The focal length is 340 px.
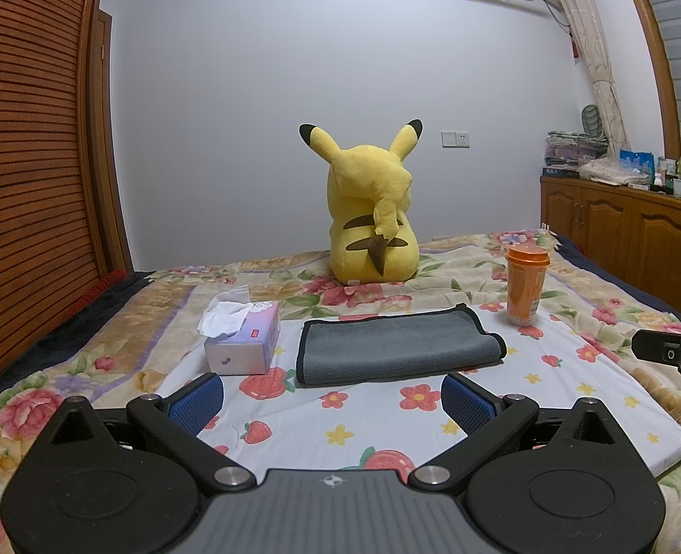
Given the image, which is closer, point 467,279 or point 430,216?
point 467,279

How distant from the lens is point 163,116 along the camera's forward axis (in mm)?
1600

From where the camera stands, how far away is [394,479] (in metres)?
0.057

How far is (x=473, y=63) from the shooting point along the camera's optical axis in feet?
5.297

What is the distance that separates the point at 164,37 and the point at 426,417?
2.242 metres

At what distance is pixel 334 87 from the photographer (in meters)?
1.642

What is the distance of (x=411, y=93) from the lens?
5.489ft

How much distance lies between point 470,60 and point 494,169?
2.268ft

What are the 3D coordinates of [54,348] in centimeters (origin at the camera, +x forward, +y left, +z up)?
(48.6, 57.1, -13.2)

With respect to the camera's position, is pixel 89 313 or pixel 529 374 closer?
pixel 529 374

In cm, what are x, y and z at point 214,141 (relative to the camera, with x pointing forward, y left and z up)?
(167.9, 69.2, 75.8)

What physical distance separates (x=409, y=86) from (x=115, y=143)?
5.761ft

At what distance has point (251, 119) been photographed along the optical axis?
5.456 feet

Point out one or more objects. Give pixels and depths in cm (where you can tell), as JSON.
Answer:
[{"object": "grey towel", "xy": [394, 343], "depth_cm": 51.8}, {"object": "orange cup", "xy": [525, 285], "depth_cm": 53.1}, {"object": "yellow plush toy", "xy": [371, 227], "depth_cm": 83.7}, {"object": "tissue box", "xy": [242, 341], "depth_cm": 46.3}, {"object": "slatted wooden wall", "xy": [25, 163]}, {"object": "wooden cabinet", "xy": [624, 236], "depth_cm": 117.2}]

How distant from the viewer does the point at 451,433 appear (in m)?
0.332

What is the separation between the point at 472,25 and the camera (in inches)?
60.48

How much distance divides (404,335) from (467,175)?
159.2 cm

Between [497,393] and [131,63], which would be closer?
[497,393]
